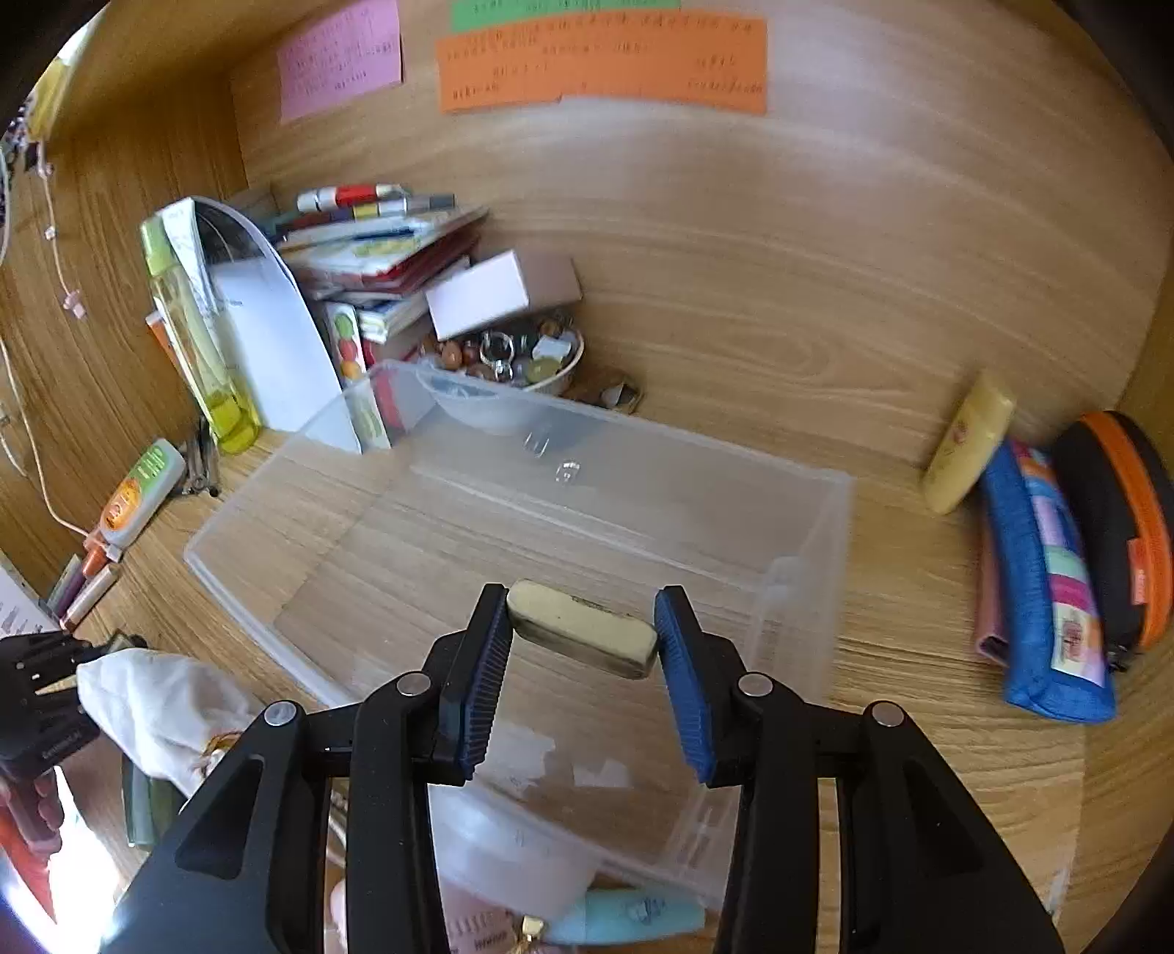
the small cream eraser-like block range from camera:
4 in.
